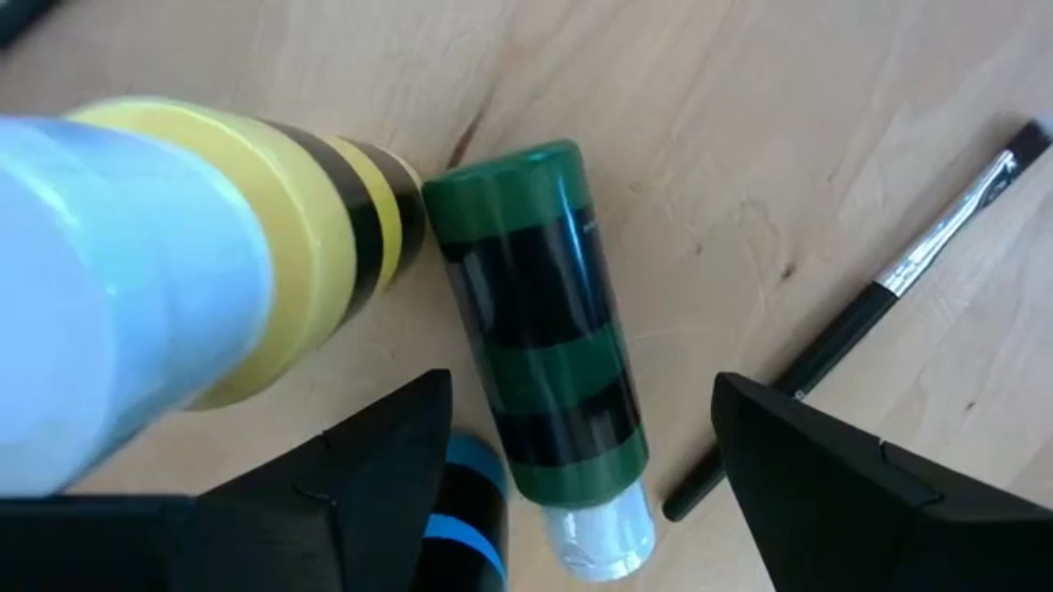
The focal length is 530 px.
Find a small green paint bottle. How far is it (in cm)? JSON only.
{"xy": [535, 329], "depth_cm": 10.5}
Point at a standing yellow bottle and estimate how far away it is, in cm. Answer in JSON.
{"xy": [196, 280], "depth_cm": 4.3}
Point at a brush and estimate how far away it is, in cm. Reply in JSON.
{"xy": [856, 329], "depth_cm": 13.5}
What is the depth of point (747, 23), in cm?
11.9
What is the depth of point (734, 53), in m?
0.121
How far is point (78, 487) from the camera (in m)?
0.147
